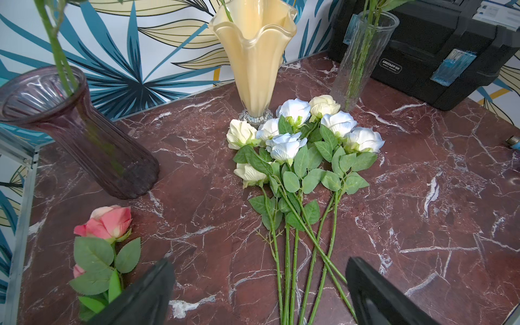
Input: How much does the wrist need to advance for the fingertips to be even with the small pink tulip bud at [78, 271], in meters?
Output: 0.117 m
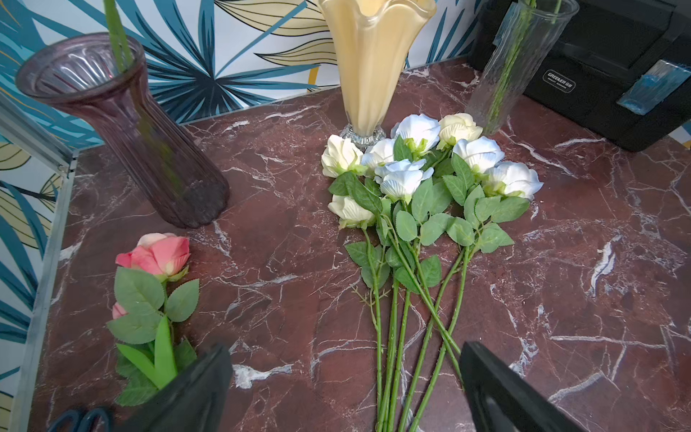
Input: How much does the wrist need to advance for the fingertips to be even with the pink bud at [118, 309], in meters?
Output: 0.147 m
